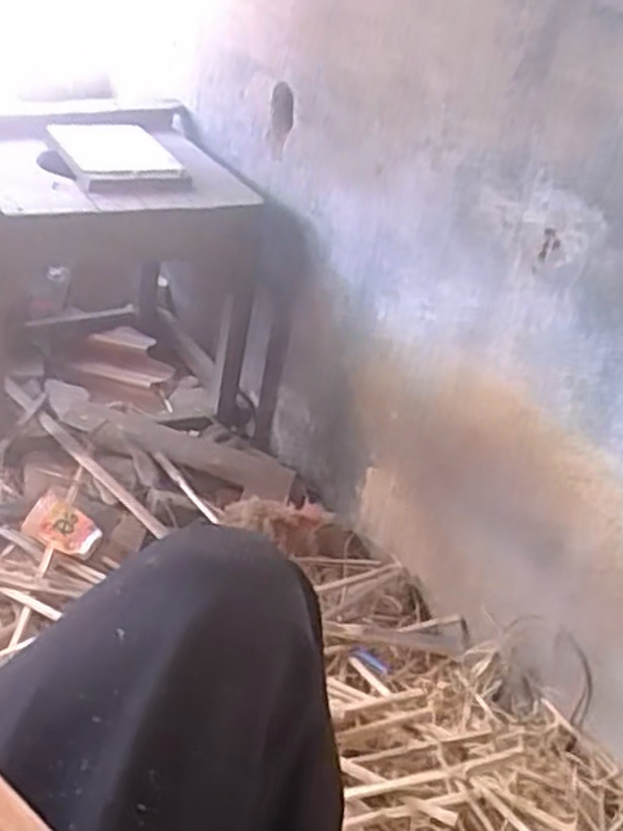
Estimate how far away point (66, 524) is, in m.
1.115
